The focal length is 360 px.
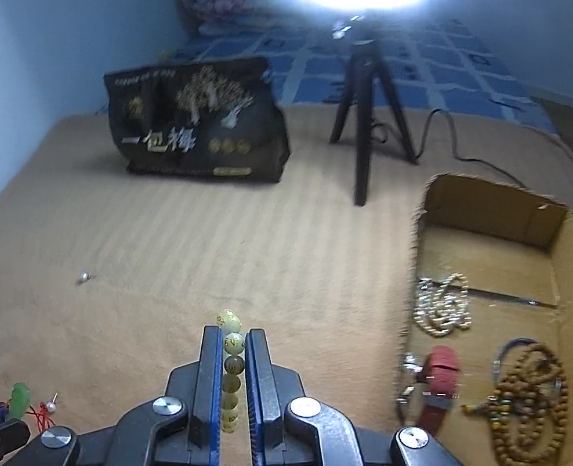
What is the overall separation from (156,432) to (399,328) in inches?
9.97

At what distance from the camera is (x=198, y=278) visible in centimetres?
33.5

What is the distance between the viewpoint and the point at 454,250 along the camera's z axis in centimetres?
32.5

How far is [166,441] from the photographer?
6.4 cm

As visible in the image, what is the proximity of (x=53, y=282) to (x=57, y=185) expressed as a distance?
8.52 inches

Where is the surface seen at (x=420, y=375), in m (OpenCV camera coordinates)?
(0.098, 0.098, 0.226)

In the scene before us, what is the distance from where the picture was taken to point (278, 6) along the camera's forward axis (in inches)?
37.70

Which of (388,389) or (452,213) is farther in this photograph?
(452,213)

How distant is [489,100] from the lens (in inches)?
23.84

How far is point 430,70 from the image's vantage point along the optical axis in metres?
0.720

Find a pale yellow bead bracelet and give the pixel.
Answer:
[230,362]

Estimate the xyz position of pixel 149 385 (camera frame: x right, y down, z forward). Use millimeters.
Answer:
(-108, 125, 257)

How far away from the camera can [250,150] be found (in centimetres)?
40.4

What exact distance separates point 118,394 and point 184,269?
141mm

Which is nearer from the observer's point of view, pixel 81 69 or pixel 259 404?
pixel 259 404

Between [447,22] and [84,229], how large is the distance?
1.397m

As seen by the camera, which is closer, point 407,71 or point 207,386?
point 207,386

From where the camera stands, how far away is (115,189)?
45.3 centimetres
